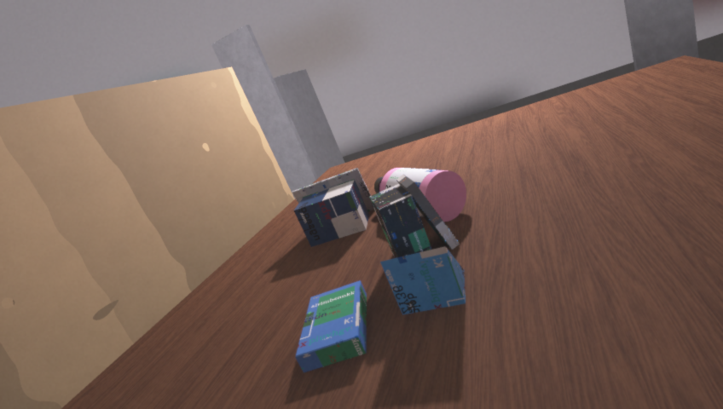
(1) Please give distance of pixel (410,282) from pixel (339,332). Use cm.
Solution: 7.1
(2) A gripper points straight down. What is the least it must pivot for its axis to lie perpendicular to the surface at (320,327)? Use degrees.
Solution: 0
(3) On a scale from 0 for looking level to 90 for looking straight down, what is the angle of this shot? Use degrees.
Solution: 17
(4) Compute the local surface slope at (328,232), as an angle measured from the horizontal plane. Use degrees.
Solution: 90
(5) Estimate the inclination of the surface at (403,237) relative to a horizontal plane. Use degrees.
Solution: 90
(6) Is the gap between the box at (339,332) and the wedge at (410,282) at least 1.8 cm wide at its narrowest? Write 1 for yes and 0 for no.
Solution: 1
